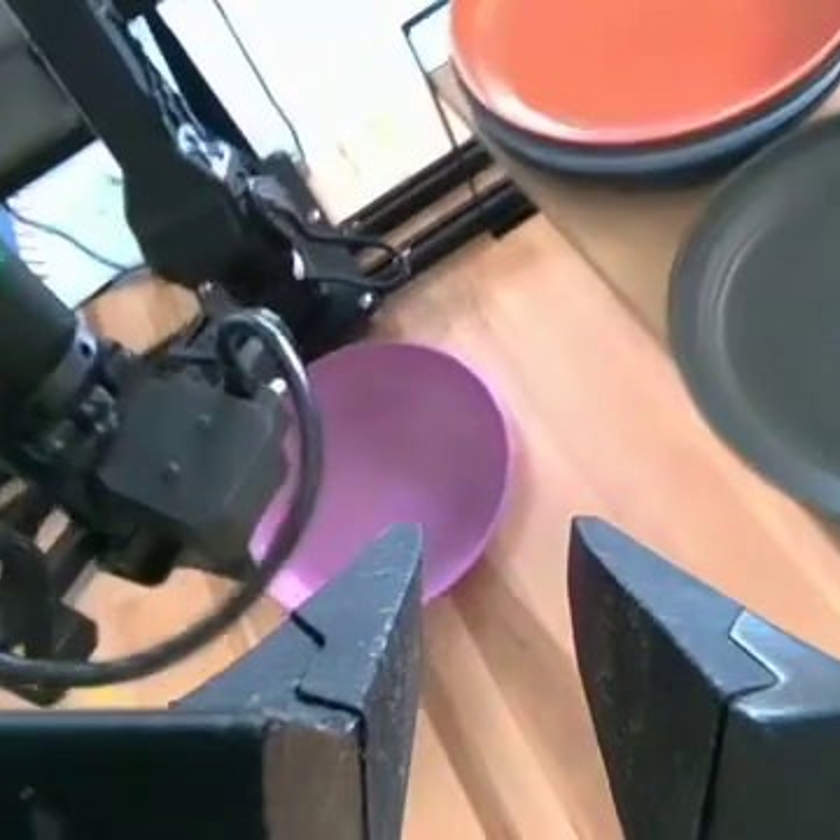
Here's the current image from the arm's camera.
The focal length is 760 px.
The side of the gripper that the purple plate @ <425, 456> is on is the left.
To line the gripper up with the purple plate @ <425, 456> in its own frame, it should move 1.1 centimetres left and 14.7 centimetres down.
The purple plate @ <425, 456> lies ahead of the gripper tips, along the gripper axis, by 37.7 centimetres.
